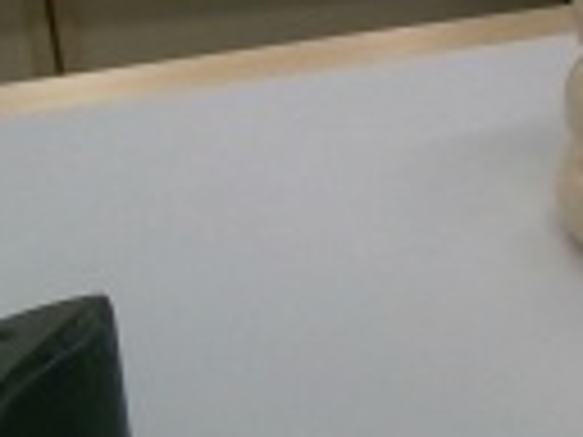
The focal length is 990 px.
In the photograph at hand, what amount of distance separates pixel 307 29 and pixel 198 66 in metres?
1.21

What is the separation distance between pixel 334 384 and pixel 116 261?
0.10 m

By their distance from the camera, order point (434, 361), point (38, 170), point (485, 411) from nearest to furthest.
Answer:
point (485, 411) → point (434, 361) → point (38, 170)

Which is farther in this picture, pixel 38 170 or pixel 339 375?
pixel 38 170

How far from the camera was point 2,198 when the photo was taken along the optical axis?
15.41 inches

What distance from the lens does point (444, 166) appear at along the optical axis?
1.333 feet

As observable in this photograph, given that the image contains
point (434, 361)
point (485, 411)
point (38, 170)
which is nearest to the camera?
point (485, 411)

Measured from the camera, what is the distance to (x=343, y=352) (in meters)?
0.29

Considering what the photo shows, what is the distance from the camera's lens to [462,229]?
0.36m

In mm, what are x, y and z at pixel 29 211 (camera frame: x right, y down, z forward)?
(-91, -2, 381)

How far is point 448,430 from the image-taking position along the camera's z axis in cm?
26.2

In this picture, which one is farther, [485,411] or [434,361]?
[434,361]

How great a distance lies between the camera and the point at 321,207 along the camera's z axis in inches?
14.85

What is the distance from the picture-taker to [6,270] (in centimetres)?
34.6

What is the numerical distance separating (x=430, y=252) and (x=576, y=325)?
6.3cm

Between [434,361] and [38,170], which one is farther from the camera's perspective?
[38,170]

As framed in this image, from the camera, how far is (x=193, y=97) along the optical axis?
1.568ft

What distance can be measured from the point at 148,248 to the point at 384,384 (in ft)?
0.37

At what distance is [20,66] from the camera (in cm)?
159.0

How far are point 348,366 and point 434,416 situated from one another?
3.4cm

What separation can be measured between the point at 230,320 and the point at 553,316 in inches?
3.99

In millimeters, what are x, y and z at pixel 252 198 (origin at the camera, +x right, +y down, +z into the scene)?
(-13, -7, 386)

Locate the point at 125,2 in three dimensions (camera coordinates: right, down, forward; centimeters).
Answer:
(-24.4, -33.1, 162.5)
